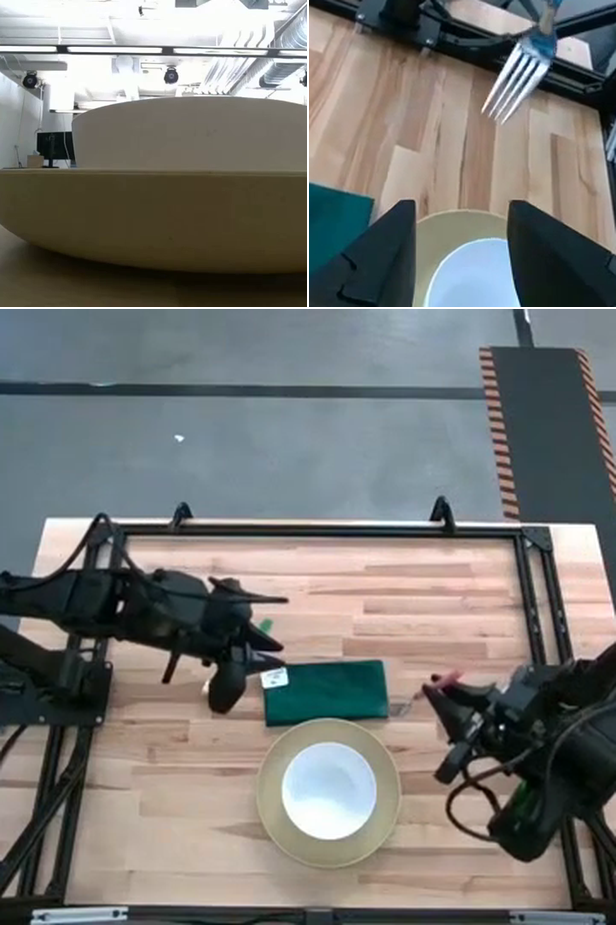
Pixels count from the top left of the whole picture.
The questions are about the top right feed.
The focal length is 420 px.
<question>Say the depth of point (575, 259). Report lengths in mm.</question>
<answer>Approximately 75mm.</answer>
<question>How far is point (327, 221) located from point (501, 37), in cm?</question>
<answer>Best guess: 39.0cm.</answer>
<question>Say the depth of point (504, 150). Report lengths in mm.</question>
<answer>It's roughly 593mm from the lens.</answer>
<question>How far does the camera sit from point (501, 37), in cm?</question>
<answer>Around 65.0cm.</answer>
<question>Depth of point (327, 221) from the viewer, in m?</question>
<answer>Point (327, 221) sits about 0.427m away.</answer>
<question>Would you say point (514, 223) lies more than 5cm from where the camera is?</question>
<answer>yep</answer>
